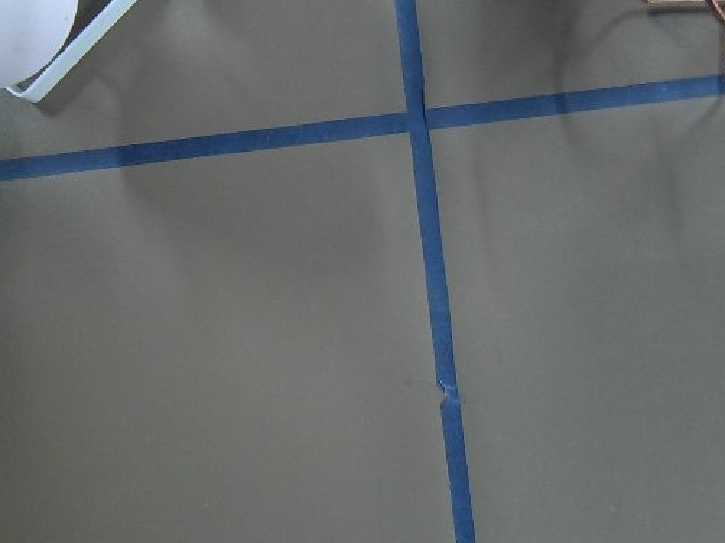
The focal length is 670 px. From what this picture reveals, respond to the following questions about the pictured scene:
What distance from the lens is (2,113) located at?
1.088 feet

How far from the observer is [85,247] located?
1.095ft

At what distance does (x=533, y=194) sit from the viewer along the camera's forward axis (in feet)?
1.073

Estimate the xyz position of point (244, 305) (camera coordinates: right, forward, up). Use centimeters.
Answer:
(-5.8, 33.3, -1.7)

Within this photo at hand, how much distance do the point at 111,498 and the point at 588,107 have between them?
0.306m

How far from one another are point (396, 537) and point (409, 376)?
0.083m

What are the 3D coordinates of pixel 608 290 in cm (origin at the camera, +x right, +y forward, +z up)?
(12.1, 32.8, -1.0)

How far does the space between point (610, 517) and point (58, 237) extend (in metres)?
0.308

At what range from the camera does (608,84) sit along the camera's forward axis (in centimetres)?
32.3

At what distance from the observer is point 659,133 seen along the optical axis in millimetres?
324

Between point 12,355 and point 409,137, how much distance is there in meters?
0.225

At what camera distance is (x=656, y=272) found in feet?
1.074

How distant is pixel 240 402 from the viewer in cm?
33.6

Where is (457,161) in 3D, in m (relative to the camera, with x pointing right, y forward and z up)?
(0.046, 0.327, 0.054)

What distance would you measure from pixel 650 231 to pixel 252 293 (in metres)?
0.198

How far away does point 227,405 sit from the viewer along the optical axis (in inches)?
13.24

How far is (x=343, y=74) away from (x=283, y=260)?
9.5 cm

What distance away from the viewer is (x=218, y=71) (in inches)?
12.90
